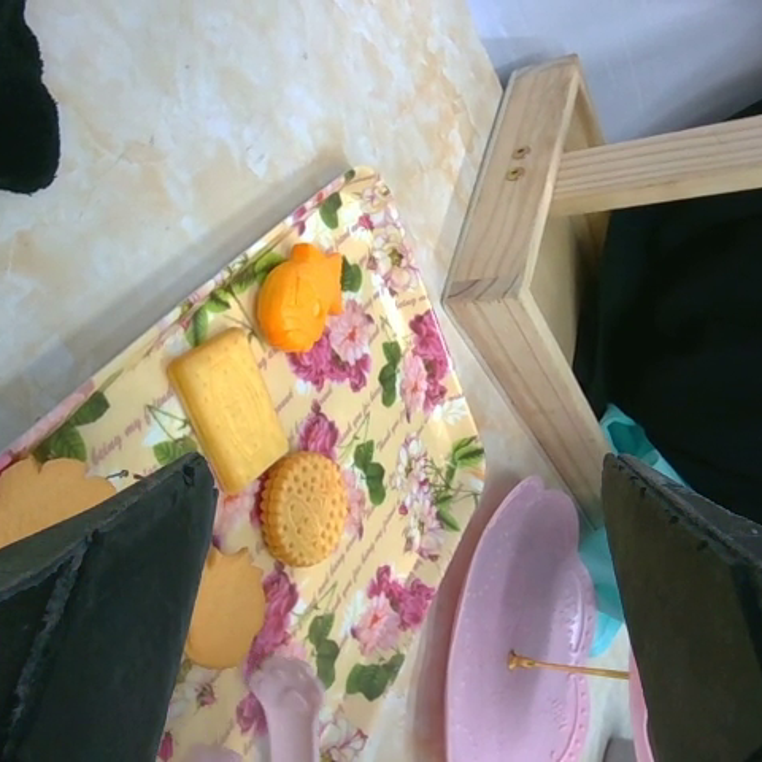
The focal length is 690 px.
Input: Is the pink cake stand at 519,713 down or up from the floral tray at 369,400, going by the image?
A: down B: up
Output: A
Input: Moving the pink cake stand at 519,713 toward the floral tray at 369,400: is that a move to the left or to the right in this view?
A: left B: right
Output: A
